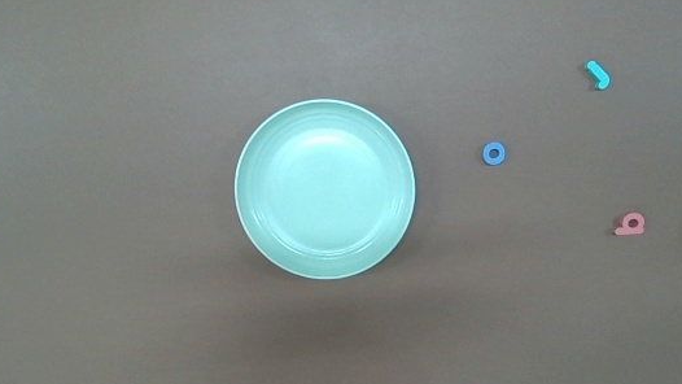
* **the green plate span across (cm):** 19.7
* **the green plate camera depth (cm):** 57.2
